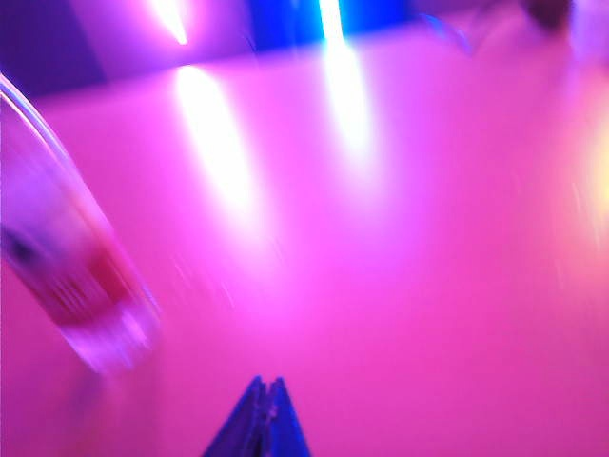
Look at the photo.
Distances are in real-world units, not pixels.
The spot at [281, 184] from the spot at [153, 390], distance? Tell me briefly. Best guess: 24.5 cm.
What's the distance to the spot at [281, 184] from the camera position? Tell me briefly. Close to 46.1 cm.
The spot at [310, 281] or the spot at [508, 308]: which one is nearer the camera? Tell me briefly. That's the spot at [508, 308].
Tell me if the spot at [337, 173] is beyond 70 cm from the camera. No.
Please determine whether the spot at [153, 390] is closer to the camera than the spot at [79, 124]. Yes.
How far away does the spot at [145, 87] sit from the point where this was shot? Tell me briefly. 88.2 cm or so.
